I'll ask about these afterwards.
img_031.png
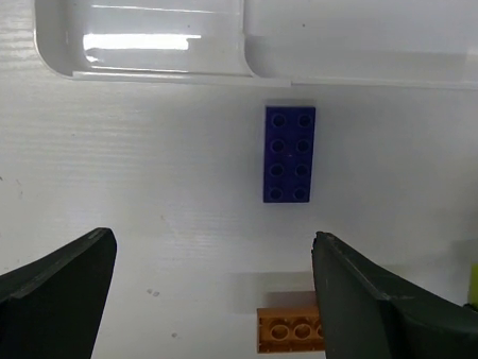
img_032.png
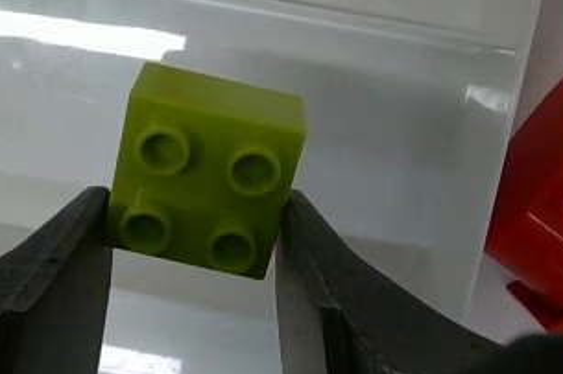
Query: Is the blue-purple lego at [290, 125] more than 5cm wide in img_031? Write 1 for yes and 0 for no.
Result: 0
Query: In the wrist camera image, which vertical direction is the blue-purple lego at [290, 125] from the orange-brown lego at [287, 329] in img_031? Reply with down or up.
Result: up
